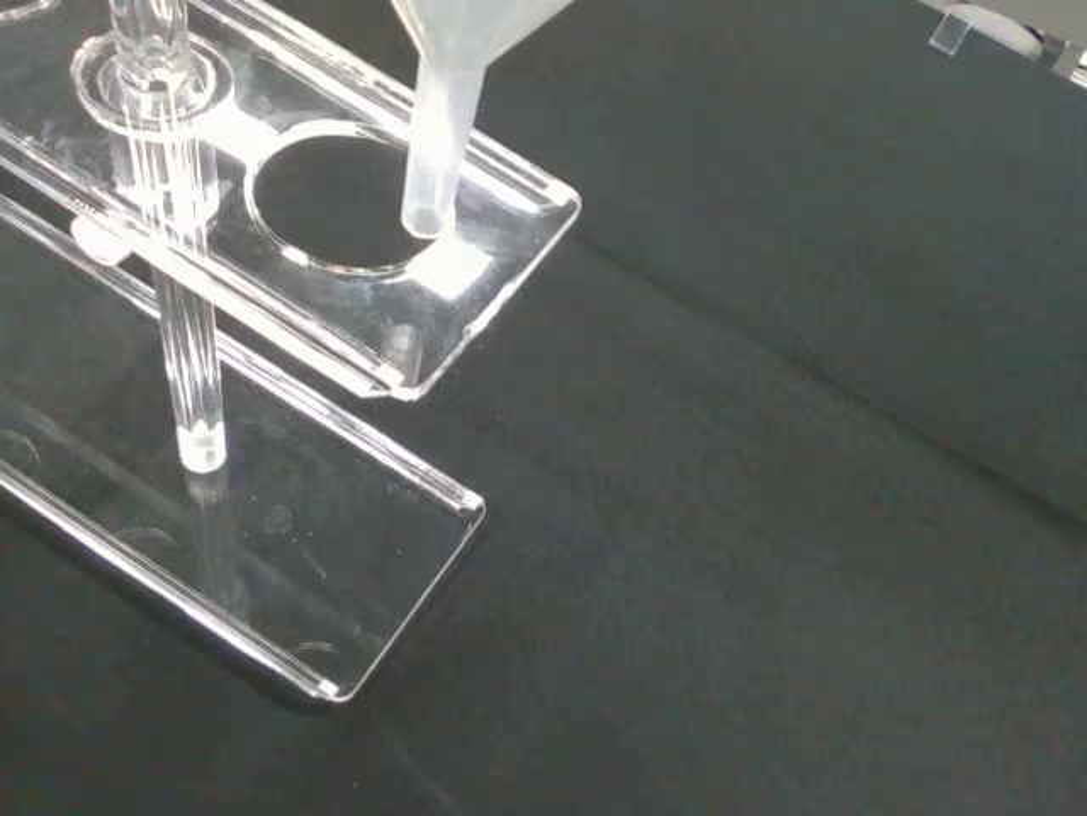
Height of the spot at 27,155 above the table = 18.5 centimeters
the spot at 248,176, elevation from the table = 18.5 centimeters
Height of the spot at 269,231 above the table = 18.7 centimeters
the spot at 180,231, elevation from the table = 18.5 centimeters
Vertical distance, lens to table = 36.9 centimeters
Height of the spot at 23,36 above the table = 18.7 centimeters
